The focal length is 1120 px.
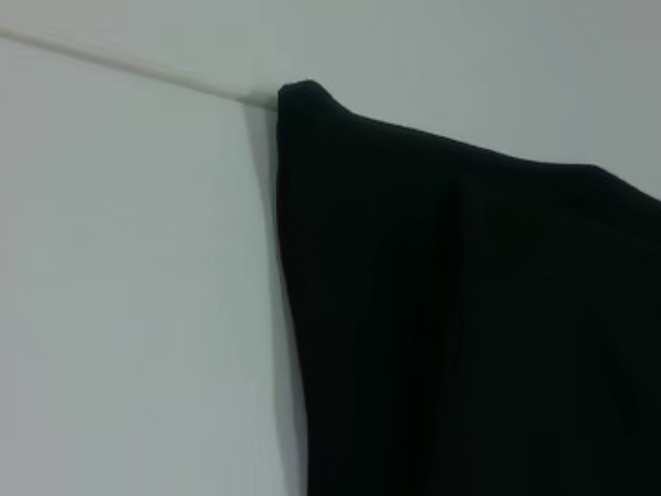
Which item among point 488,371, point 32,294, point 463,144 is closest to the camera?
point 32,294

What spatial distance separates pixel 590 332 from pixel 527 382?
3.3 cm

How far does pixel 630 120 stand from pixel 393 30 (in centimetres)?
9.0

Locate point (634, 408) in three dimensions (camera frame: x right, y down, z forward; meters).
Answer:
(0.078, 0.042, 0.299)

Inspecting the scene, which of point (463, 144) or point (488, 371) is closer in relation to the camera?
point (488, 371)

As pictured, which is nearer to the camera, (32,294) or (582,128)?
(32,294)

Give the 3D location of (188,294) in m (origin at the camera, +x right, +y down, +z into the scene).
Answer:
(-0.033, 0.011, 0.264)

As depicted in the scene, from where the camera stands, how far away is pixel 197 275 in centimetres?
26.8

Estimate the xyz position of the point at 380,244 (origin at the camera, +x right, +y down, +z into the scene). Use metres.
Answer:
(0.013, -0.001, 0.293)

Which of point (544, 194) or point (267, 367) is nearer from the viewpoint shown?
point (267, 367)

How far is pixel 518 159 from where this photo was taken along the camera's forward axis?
345 mm

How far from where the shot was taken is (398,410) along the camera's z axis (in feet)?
0.86

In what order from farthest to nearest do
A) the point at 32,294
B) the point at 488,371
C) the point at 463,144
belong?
the point at 463,144, the point at 488,371, the point at 32,294

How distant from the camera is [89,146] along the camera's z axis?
27.8 centimetres

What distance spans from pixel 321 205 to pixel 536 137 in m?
0.10

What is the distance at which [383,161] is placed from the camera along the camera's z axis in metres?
0.31

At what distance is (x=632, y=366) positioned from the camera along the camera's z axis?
309 mm

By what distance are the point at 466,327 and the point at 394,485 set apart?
0.179 feet

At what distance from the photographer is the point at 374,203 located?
0.991ft

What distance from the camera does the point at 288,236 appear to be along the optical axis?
0.931ft

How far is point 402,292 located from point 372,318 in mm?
13

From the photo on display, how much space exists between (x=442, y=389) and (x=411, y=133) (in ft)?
0.29

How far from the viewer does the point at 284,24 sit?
339 mm
